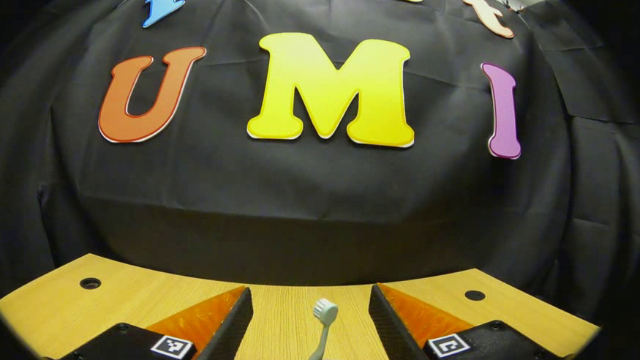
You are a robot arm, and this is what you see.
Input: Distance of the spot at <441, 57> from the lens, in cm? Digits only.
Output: 47
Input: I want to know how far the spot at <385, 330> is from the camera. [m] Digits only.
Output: 0.10
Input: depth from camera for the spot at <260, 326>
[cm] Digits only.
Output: 27
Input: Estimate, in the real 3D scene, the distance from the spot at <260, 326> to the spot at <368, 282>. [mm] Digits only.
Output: 259
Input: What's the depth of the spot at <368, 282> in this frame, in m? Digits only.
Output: 0.44
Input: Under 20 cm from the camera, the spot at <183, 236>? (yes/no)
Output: No.
